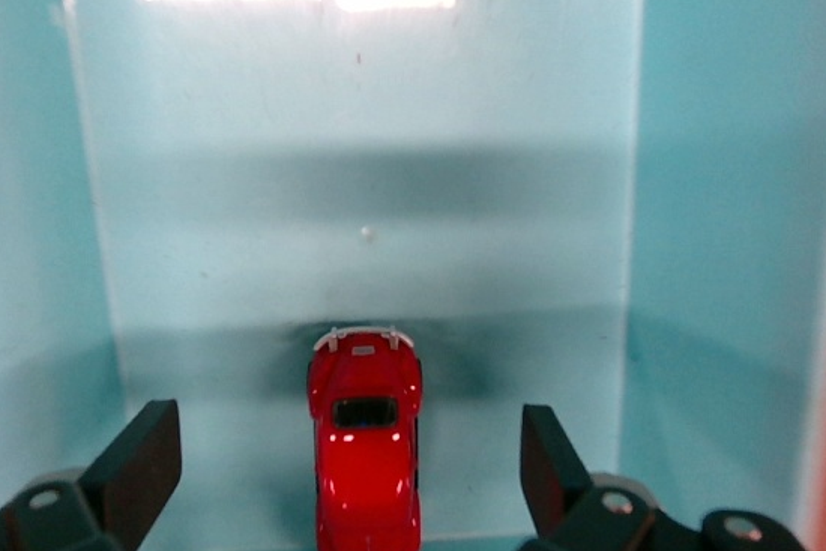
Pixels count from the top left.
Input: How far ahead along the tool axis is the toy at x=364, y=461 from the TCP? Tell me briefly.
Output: I'd say 1.4 inches.
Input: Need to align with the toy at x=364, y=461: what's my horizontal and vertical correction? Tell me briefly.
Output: The offset is 0.0 inches right and 1.3 inches down.
